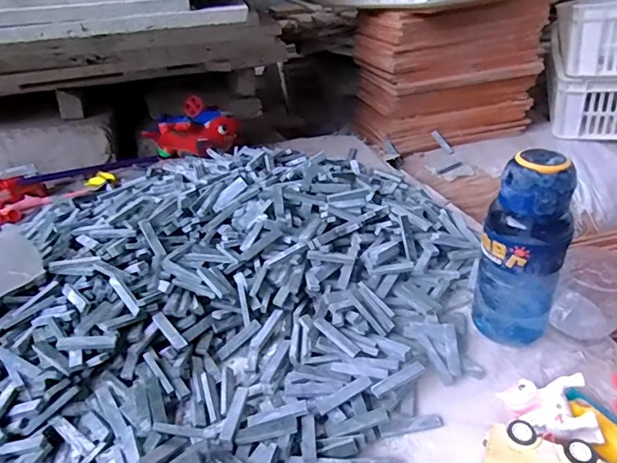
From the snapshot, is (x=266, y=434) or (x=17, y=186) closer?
(x=266, y=434)

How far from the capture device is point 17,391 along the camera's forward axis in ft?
1.754

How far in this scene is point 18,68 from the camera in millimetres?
867

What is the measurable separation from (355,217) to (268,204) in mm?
130

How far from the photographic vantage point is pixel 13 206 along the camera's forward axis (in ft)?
2.937

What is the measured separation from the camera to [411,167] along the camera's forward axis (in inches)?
42.15

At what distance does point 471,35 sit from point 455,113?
0.171 metres

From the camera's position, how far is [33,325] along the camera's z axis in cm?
58.1

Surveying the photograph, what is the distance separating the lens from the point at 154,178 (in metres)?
0.853

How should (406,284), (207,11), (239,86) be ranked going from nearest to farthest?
(406,284)
(207,11)
(239,86)

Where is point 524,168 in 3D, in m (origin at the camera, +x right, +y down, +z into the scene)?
(0.210, -0.062, 0.469)

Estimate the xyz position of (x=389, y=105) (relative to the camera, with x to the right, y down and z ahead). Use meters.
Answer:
(0.177, -0.274, 1.052)

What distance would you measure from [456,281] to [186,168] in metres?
0.467

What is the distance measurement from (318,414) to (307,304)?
0.167 m

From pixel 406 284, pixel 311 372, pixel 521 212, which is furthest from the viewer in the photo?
pixel 406 284

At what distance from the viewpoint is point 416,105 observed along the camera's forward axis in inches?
41.53

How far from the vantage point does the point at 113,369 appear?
22.17 inches

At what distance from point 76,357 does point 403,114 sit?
802mm

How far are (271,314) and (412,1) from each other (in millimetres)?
615

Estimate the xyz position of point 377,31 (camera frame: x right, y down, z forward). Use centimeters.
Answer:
(14.4, -41.7, 100.7)

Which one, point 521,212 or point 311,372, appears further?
point 311,372

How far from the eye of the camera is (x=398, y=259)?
69.1 centimetres

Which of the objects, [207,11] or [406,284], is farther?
[207,11]
